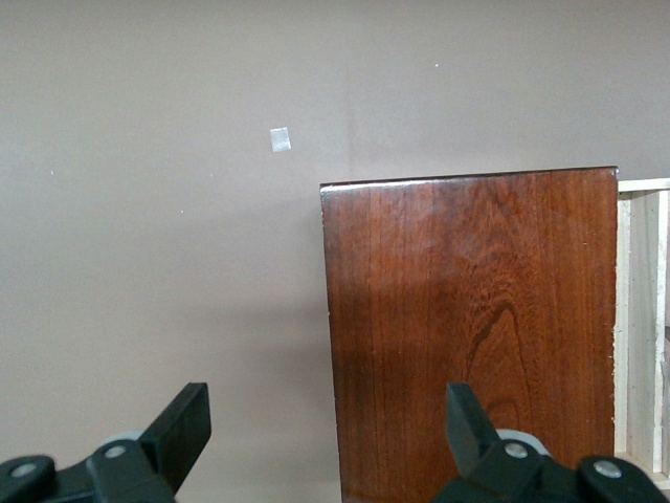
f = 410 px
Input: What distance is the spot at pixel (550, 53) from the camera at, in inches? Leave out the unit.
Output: 20.7
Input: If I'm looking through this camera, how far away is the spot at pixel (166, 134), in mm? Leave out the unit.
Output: 539
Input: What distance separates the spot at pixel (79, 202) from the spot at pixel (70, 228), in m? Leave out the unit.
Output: 0.039
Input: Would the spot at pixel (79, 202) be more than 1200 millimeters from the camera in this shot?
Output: No.
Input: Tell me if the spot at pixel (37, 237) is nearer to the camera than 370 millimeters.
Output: No.
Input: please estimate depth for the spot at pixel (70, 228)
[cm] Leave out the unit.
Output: 55.5
